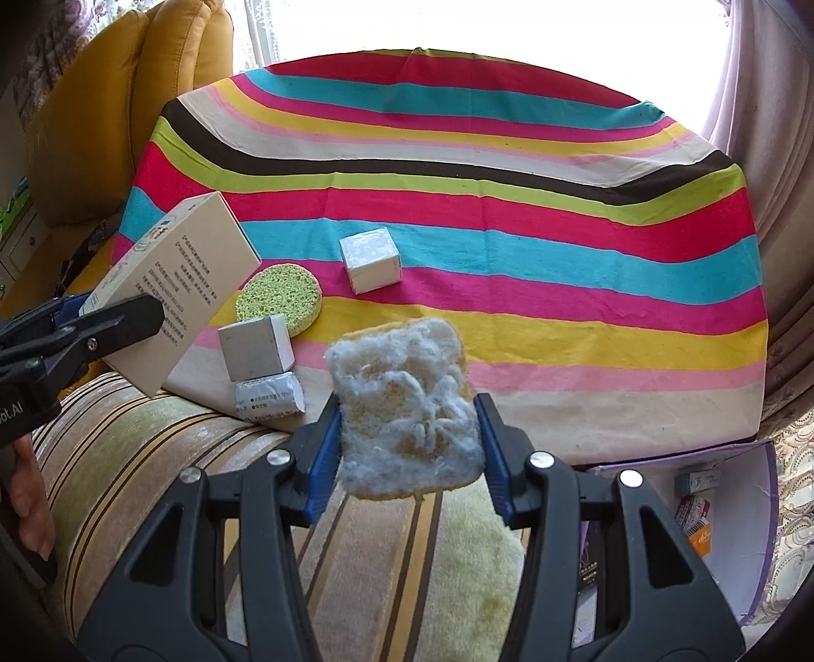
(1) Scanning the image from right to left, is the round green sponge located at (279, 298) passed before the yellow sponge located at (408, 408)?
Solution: no
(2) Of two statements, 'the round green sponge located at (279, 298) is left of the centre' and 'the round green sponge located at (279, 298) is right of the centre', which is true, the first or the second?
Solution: the first
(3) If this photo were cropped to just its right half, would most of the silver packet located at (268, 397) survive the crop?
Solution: no
